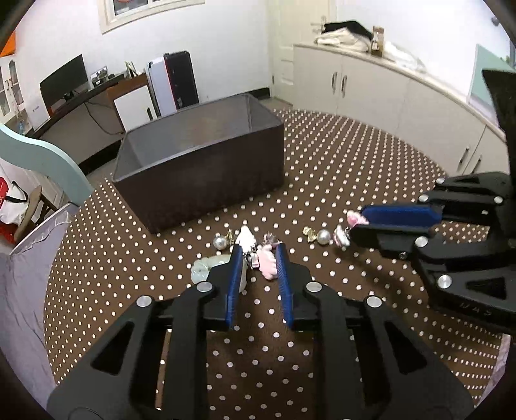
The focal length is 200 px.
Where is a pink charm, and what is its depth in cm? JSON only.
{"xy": [266, 257], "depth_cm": 13.6}
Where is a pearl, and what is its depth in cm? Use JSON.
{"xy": [323, 236], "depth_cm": 14.4}
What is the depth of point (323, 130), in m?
0.261
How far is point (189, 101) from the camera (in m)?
1.364
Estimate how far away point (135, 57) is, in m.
1.190
